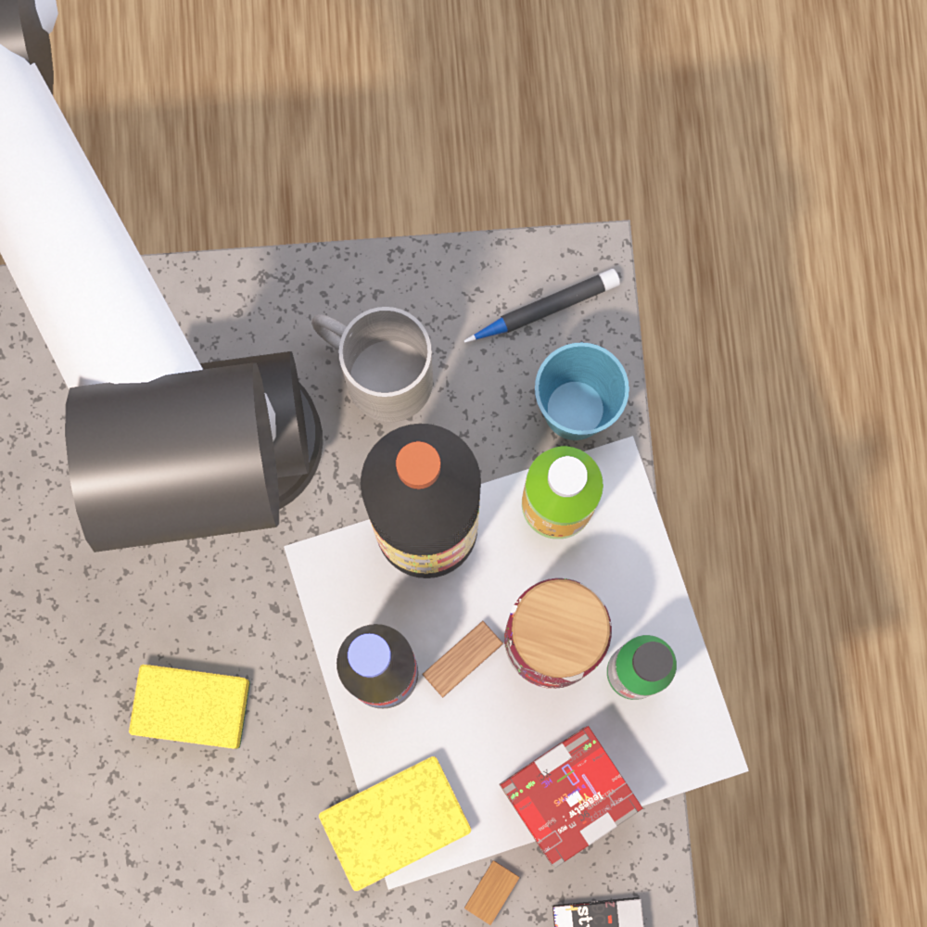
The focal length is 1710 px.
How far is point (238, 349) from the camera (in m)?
1.500
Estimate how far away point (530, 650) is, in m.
1.328
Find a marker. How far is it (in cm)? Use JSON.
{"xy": [550, 304], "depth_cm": 149.1}
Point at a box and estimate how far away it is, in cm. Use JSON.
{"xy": [570, 796], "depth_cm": 136.5}
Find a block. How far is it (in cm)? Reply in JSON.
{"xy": [463, 659], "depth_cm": 143.3}
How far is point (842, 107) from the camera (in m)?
2.189
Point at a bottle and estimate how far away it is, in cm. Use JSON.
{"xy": [423, 499], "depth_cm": 119.3}
